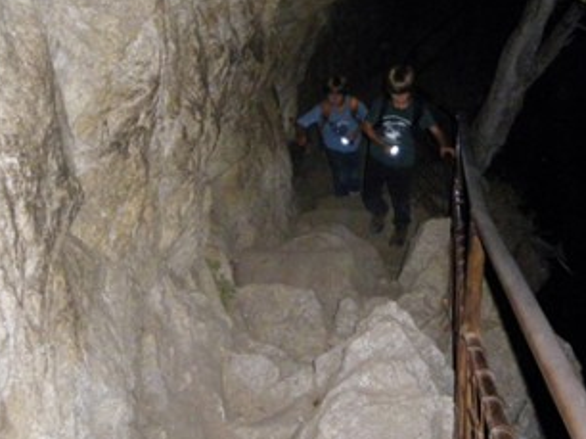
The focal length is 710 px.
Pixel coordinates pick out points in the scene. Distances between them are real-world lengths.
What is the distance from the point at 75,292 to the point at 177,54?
2361 mm

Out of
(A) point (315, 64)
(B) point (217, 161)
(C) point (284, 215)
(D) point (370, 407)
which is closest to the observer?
(D) point (370, 407)

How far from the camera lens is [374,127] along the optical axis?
8.36m

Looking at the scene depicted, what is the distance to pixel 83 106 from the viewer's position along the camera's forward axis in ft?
14.4

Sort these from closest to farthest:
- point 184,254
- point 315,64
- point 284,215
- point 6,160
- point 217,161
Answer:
point 6,160, point 184,254, point 217,161, point 284,215, point 315,64

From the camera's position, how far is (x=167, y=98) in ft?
18.6

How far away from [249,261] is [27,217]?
3.91 metres

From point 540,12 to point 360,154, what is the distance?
10.8 feet

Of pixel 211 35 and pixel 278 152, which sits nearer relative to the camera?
pixel 211 35

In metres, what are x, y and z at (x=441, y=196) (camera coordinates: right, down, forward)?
(2.73, -0.42, 12.78)

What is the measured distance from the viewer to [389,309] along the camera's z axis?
5161mm

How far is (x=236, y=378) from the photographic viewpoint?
5408mm

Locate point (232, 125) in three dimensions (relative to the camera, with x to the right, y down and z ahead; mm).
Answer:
(-649, -1032, 7739)

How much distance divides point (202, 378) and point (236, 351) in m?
0.52

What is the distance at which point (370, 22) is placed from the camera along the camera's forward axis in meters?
16.5

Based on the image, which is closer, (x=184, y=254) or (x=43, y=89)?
(x=43, y=89)

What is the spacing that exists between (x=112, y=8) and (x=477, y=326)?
3.01 meters

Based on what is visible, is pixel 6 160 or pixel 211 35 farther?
pixel 211 35

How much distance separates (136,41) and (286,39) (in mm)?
5579

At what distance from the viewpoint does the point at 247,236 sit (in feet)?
26.1

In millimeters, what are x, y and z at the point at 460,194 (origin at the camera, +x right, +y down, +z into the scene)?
(1516, -225, 6278)

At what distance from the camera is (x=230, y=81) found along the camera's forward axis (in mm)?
7278

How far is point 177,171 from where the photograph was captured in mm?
5872
